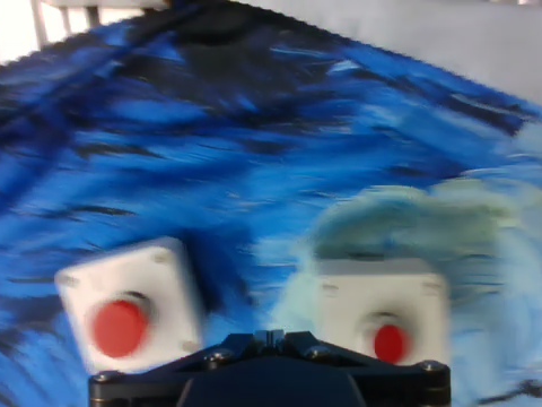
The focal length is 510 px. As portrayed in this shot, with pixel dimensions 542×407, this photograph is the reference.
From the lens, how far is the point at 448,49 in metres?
0.355

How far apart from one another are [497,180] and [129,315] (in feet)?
0.882

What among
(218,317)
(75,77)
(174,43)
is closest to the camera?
(75,77)

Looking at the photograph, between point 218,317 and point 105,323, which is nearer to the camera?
point 105,323

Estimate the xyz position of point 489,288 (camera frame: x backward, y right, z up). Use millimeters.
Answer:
(-380, 163, -63)

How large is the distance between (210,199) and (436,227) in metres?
0.168

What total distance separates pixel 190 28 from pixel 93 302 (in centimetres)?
19.8

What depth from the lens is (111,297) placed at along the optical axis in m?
0.316

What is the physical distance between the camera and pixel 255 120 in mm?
369

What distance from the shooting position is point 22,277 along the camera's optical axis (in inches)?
15.45

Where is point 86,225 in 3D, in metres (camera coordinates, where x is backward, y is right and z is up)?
(-0.384, -0.138, -0.016)

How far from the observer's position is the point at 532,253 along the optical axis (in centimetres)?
37.4

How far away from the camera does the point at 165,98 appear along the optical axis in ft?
1.216

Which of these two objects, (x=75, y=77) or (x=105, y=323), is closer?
(x=105, y=323)

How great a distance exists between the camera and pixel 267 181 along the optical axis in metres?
0.375

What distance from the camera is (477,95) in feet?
1.189

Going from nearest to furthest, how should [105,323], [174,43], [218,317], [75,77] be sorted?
[105,323]
[75,77]
[174,43]
[218,317]

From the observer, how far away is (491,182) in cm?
36.9

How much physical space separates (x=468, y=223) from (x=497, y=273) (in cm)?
4.4

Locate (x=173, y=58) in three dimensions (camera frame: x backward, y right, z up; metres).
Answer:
(-0.368, -0.070, 0.104)

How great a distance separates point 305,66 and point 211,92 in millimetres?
70

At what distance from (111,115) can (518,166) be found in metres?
0.297

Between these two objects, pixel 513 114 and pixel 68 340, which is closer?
pixel 513 114
